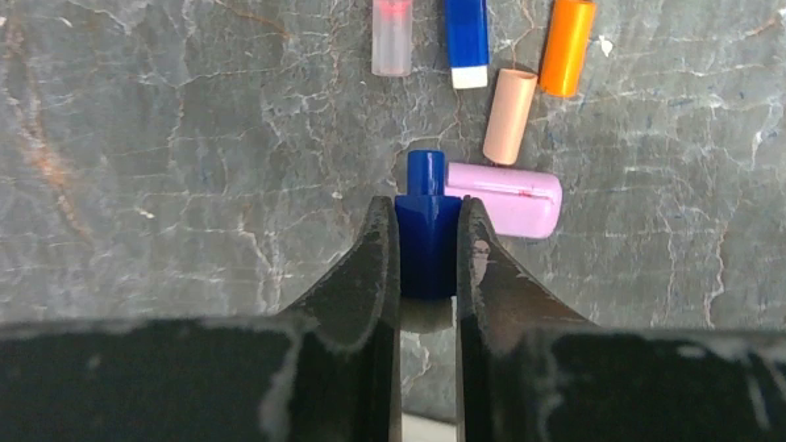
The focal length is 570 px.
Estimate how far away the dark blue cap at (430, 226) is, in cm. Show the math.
Real span ≈ 1.2 cm
Edge pixels: (399, 226), (456, 226)
Span in the image = 456 − 399 = 57 px
Distance = focal length × real span ÷ span in the image = 570 × 1.2 ÷ 57 = 12.0 cm
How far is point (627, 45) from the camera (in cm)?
18.7
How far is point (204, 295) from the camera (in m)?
0.22
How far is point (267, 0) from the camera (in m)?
0.18
